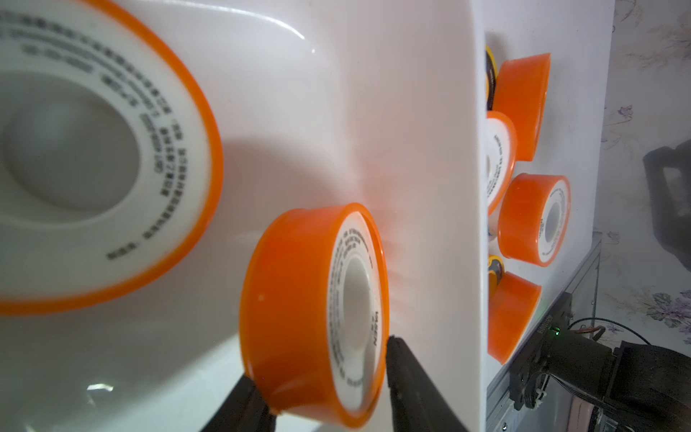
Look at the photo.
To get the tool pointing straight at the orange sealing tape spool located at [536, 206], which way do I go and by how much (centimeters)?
Right by 14.2 cm, up by 1.2 cm

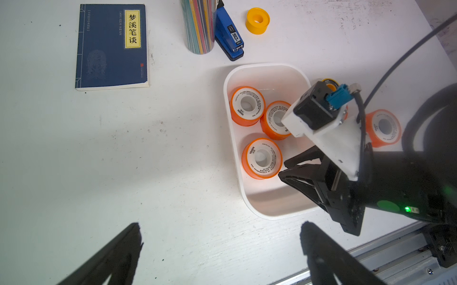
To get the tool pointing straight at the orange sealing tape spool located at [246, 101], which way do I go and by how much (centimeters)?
Right by 4.1 cm, up by 1.0 cm

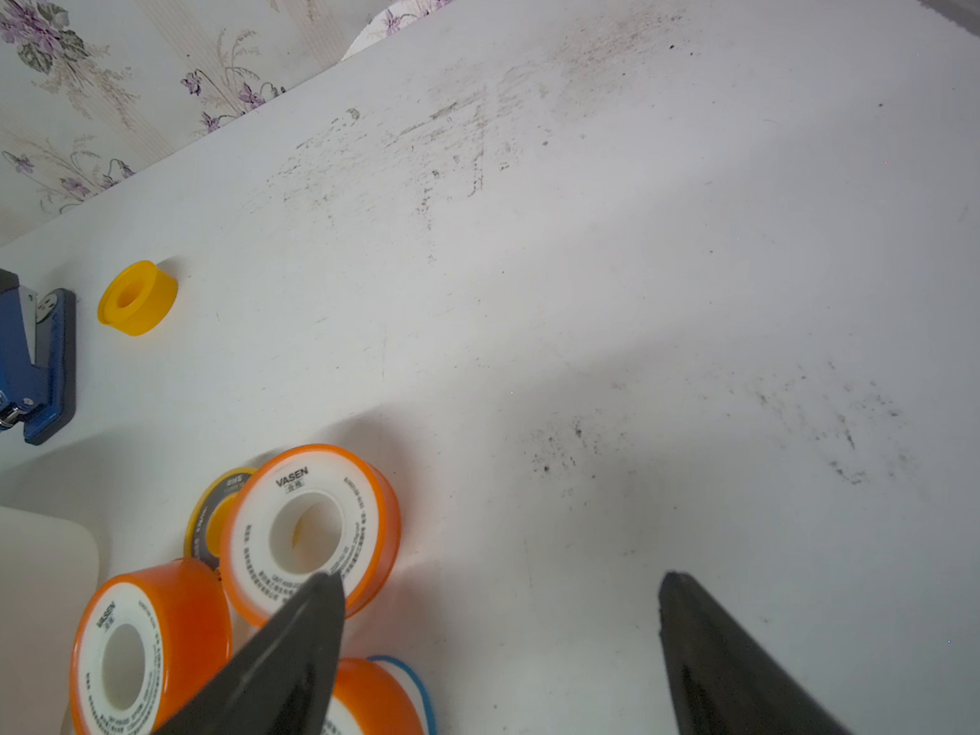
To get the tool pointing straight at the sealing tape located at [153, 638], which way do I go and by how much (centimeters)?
Left by 14.2 cm, down by 9.0 cm

